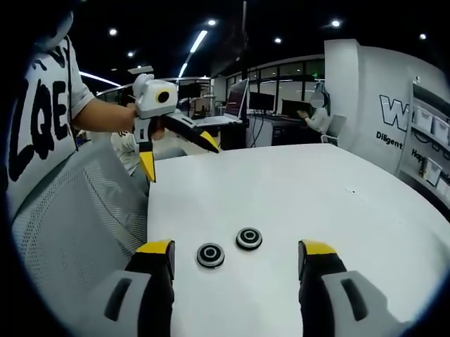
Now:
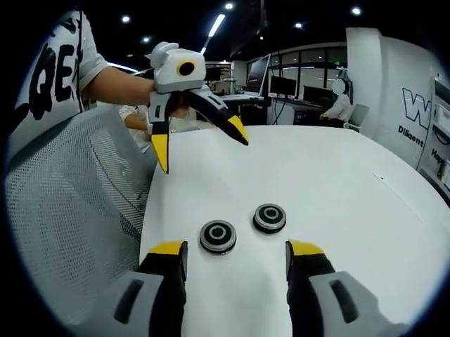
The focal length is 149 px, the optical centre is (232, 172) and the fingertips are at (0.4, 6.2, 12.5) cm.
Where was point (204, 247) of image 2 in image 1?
[201, 263]
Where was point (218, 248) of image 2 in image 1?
[211, 264]
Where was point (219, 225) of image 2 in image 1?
[211, 246]
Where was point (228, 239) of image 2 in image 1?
[218, 257]
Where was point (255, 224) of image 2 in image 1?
[238, 244]
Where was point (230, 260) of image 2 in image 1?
[221, 273]
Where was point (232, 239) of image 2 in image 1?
[221, 257]
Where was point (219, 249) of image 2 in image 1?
[212, 265]
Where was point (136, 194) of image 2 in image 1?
[135, 222]
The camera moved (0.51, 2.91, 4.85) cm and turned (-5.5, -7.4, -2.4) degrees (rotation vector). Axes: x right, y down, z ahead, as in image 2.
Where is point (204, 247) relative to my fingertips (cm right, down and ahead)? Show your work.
Match in image 1: (201, 263)
Lens distortion: too large to triangulate
Depth ≈ 14.9 cm
Right of the camera ≈ -3.0 cm
Down from the camera ≈ 8.3 cm
From the fingertips = (right, down, depth) − fingertips = (-3.0, 8.3, 14.9) − (0.4, 6.2, 12.5) = (-3.4, 2.1, 2.4) cm
Between the fingers? no
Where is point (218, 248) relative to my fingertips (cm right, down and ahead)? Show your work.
Match in image 1: (211, 264)
Lens distortion: too large to triangulate
Depth ≈ 14.2 cm
Right of the camera ≈ -1.5 cm
Down from the camera ≈ 8.1 cm
From the fingertips = (right, down, depth) − fingertips = (-1.5, 8.1, 14.2) − (0.4, 6.2, 12.5) = (-1.9, 1.9, 1.7) cm
Between the fingers? no
